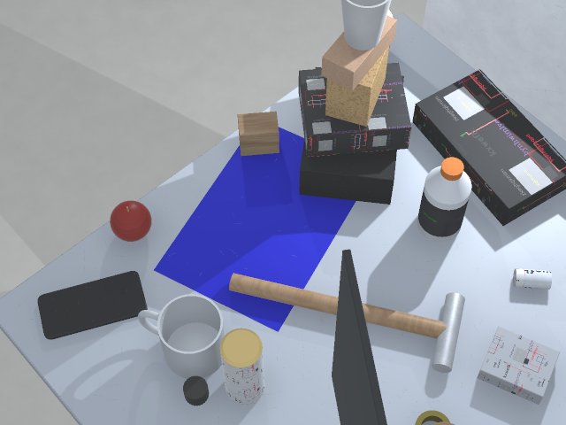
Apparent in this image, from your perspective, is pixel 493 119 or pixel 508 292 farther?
pixel 493 119

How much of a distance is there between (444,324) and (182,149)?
4.299 ft

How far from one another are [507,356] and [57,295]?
0.63m

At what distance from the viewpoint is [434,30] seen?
1.83m

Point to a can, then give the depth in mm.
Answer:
[242,366], 1260 mm

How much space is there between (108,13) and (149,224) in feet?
4.86

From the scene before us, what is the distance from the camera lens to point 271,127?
154.1 centimetres

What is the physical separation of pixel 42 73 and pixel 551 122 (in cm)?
148.5

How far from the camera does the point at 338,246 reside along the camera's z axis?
1497 millimetres

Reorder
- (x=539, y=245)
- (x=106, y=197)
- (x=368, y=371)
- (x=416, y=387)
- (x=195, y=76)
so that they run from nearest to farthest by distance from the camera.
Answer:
(x=368, y=371)
(x=416, y=387)
(x=539, y=245)
(x=106, y=197)
(x=195, y=76)

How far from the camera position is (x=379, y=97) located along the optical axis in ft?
4.88

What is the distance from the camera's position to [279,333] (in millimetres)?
1426

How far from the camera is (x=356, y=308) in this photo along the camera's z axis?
3.187ft

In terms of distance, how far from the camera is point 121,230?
1465 millimetres

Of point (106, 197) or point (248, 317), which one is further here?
point (106, 197)

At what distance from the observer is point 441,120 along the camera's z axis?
155.4 cm

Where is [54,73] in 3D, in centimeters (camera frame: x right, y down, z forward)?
(-60.5, -36.6, 271.4)

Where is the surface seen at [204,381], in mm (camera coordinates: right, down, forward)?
(-104, 224, 1364)

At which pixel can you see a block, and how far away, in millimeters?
[258, 133], 1536 millimeters
